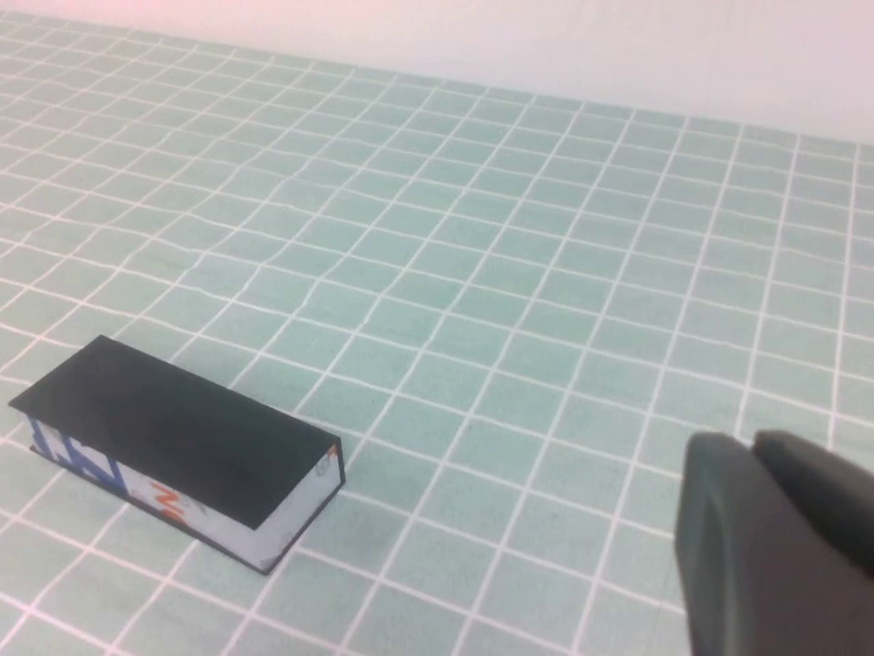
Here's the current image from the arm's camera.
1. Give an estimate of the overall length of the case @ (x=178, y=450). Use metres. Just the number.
0.168
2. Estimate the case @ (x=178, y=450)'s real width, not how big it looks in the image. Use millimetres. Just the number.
73
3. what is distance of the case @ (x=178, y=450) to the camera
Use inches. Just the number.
16.4
